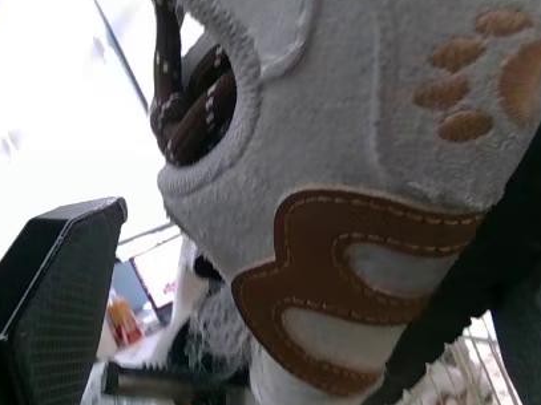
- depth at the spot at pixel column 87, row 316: 8 cm.
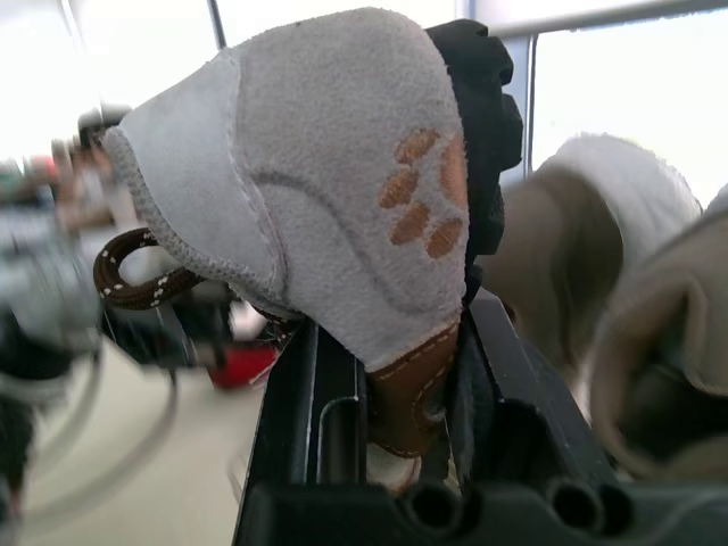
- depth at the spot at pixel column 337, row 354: 6 cm.
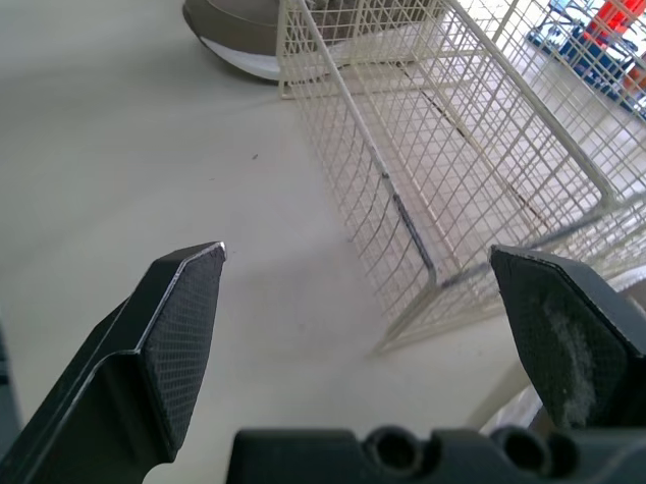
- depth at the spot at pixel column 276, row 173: 32 cm.
